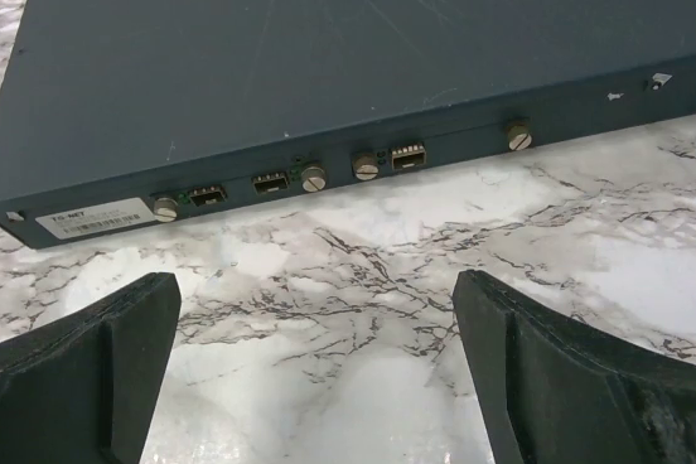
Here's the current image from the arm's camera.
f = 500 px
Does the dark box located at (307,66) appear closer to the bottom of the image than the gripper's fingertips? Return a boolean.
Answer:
false
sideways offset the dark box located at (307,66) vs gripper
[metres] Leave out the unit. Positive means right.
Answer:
-0.006
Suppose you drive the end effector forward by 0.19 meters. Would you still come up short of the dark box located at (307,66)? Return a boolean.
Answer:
false
